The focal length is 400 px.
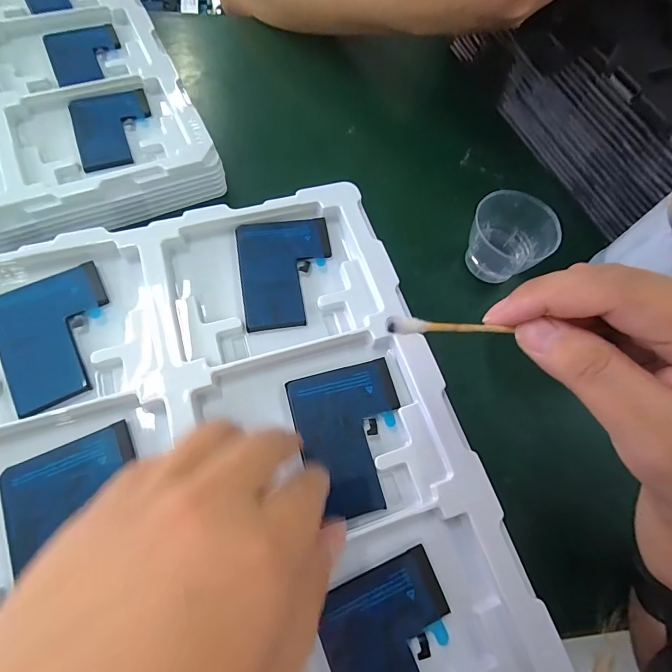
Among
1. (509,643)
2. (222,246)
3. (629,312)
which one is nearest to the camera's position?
(629,312)

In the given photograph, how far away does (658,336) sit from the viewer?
0.133m

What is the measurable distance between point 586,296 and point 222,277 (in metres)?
0.196

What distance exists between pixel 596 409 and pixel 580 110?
1.067ft

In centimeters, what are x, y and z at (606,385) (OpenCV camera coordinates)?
(9.1, 1.7, 13.5)

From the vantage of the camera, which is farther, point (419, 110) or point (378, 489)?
point (419, 110)

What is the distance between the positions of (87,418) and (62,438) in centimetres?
1.4

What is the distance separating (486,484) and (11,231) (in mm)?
349

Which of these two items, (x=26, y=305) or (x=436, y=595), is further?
(x=26, y=305)

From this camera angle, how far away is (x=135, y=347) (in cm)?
22.1

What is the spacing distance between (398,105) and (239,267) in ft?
1.130

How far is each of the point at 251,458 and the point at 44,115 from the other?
34.8 cm

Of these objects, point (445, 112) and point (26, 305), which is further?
point (445, 112)

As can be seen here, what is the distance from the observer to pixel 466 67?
1.368ft

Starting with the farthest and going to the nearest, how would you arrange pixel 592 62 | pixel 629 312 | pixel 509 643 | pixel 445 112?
pixel 445 112, pixel 592 62, pixel 509 643, pixel 629 312

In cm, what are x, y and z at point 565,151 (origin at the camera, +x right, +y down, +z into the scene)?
(21.4, -17.1, 37.2)

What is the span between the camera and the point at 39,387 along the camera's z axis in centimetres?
21.1

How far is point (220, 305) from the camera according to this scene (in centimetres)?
24.1

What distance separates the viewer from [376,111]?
1.581ft

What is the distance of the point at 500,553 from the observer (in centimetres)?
19.2

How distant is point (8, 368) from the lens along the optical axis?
213 mm

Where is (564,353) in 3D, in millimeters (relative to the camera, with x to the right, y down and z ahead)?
(83, 6, 145)

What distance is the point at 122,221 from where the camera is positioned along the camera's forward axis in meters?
0.315
